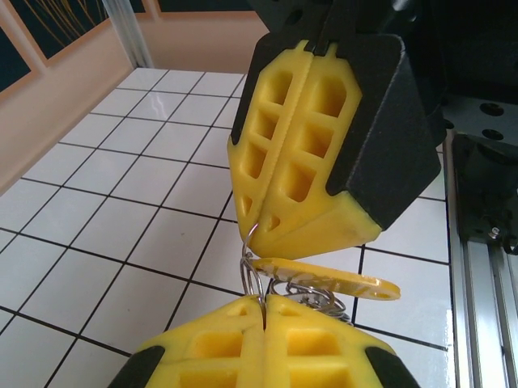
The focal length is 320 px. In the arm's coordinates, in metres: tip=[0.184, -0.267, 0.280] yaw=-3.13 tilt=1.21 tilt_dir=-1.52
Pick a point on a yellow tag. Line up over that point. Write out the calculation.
Yellow tag: at (317, 276)
Spot straight below the gripper: below the picture
Offset right in the picture: about 0.017 m
Offset up in the picture: about 0.009 m
Picture right, in the arm's axes = (cos(yaw), sin(yaw)) = (cos(-3.13), sin(-3.13)) = (-1.000, -0.012)
Picture up, in the arm's axes = (-sin(yaw), cos(yaw)) = (0.012, -1.000)
Move = offset right * picture right + offset up * picture up = 0.017 * (-1.000, -0.012) + 0.009 * (0.012, -1.000) = (-0.017, -0.009) m
Target = tip + move = (0.184, -0.267) + (-0.017, -0.009) = (0.167, -0.276) m
Length of the move = sqrt((-0.017)^2 + (-0.009)^2) = 0.019 m
Lined up before the move (within 0.02 m)? 0.019 < 0.02, so yes
